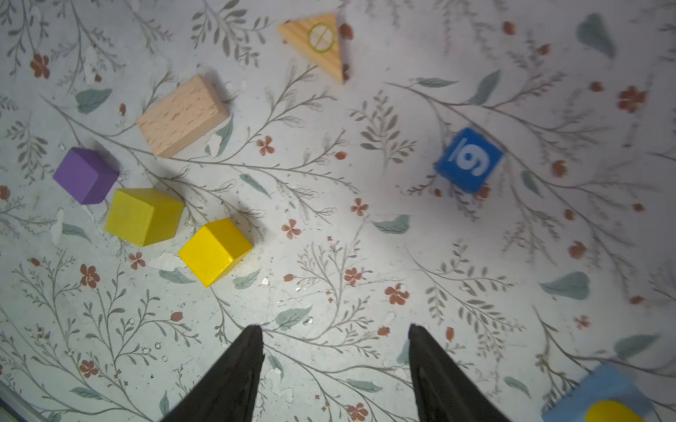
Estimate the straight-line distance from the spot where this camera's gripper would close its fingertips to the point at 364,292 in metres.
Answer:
0.091

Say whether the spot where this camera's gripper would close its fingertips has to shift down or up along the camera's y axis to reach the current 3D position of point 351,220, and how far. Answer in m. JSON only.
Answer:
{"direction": "up", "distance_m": 0.040}

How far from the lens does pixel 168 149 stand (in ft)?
0.573

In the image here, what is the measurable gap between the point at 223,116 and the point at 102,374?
23.5cm

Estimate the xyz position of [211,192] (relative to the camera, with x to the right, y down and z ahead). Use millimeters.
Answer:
(-98, -10, 186)

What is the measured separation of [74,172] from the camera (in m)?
0.177

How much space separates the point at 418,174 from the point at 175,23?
8.38 inches

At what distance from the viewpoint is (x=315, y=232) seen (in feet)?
0.596

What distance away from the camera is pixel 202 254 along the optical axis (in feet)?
0.516

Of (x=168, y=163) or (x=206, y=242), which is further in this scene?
(x=168, y=163)

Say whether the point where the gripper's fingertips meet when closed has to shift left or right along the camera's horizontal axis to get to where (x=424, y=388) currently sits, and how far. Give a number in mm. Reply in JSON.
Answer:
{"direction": "right", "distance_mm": 31}

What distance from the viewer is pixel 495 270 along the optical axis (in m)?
0.173

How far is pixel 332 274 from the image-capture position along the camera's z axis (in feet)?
0.600

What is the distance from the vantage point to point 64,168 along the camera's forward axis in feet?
0.582

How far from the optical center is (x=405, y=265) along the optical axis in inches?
7.01

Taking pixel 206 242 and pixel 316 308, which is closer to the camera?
pixel 206 242

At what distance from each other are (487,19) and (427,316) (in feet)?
0.667

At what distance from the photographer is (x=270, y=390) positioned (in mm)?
193

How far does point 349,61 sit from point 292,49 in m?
0.043

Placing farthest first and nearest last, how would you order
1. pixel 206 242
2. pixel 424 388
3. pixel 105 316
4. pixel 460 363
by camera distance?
1. pixel 105 316
2. pixel 460 363
3. pixel 206 242
4. pixel 424 388

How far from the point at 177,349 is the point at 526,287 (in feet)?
0.916

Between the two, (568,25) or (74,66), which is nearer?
(568,25)

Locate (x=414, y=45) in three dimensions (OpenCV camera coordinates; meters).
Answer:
(0.056, -0.106, 0.167)

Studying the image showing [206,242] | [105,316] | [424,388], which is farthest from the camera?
[105,316]

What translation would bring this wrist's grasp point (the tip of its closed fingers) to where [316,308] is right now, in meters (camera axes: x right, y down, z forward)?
(-0.014, 0.026, 0.091)

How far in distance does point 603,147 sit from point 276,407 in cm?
30.5

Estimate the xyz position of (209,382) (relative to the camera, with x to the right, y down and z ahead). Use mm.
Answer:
(-35, 46, 65)
